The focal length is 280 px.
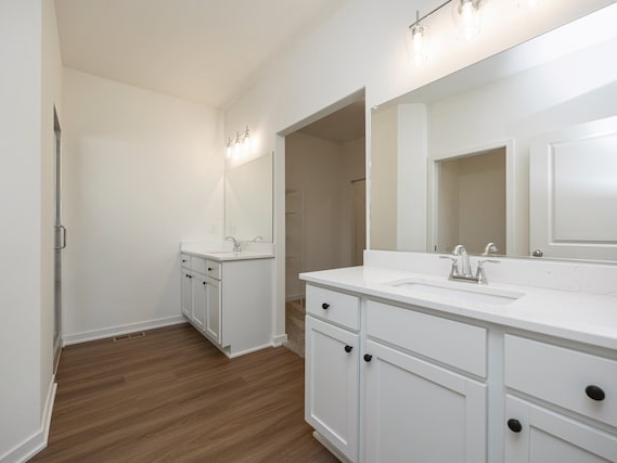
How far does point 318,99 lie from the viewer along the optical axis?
2.19m

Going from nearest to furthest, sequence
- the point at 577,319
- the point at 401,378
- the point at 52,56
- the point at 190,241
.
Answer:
1. the point at 577,319
2. the point at 401,378
3. the point at 52,56
4. the point at 190,241

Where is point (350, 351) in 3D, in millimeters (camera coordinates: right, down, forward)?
(176, 513, 1206)

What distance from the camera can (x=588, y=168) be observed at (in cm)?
107

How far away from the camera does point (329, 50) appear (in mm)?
2086

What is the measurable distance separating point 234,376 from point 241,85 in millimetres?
2860

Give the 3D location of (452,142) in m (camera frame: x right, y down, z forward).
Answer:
(0.72, -0.45, 1.46)

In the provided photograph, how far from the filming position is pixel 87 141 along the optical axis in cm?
270

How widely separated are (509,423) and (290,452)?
1046mm

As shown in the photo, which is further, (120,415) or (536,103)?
(120,415)

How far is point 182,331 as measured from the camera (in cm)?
303

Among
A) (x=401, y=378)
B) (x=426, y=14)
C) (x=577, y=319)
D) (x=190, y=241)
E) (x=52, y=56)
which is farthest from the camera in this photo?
(x=190, y=241)

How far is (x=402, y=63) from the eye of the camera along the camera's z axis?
5.32 feet

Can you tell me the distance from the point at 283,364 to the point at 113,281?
2.03 meters

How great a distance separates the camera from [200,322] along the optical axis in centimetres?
276

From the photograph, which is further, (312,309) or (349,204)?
(349,204)

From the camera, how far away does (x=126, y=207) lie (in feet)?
9.61

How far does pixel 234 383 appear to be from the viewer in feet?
6.56

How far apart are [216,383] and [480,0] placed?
268cm

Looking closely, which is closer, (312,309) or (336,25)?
(312,309)

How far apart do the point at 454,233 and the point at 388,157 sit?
0.58 m

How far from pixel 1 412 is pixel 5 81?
1509 millimetres

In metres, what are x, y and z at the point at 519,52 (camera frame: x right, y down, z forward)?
(0.88, -0.75, 1.22)
